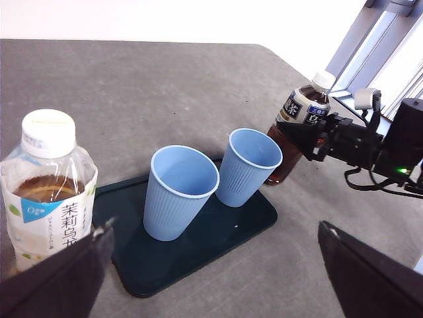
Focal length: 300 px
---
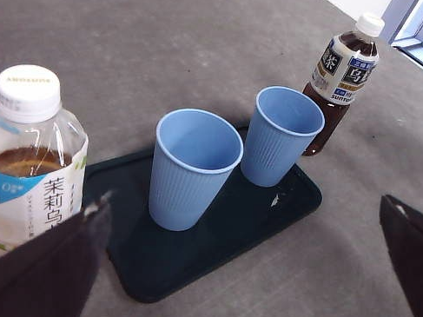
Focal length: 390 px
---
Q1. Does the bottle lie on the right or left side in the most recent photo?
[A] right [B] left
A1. [A]

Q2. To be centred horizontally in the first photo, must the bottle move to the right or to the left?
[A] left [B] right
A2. [B]

